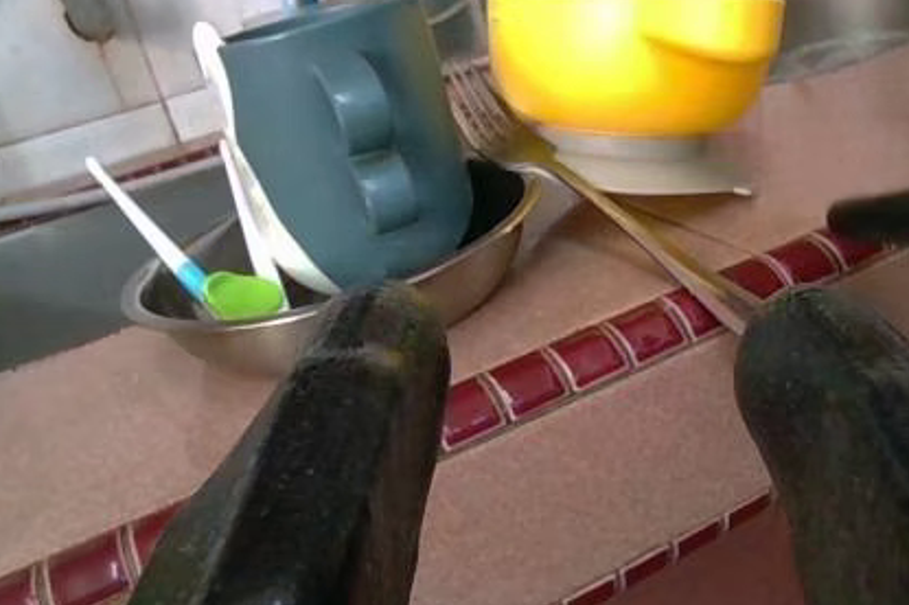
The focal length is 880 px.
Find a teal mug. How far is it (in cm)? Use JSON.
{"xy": [344, 130], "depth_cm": 25.1}
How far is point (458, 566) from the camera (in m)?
0.24
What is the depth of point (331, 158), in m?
0.28
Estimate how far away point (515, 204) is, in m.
0.31
